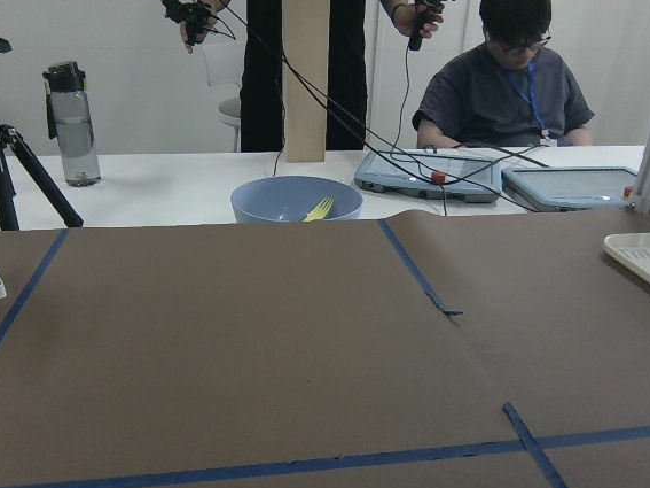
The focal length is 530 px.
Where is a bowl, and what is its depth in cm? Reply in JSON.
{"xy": [277, 198], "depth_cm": 85.3}
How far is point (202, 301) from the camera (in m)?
0.516
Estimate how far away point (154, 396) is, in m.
0.398
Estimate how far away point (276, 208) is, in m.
0.849
